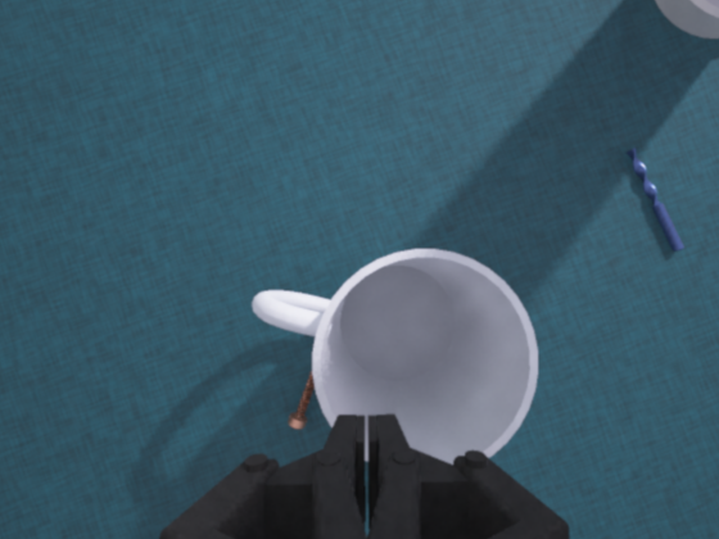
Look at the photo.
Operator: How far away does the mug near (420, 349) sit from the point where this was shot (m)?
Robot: 0.232
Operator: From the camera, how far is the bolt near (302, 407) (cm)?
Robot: 22.8
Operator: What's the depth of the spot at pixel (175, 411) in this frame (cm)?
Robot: 23.8
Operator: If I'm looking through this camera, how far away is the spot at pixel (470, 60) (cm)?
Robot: 23.8
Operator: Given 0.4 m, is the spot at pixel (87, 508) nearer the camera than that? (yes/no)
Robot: yes
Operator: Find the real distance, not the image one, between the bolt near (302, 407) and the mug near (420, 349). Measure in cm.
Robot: 8.4
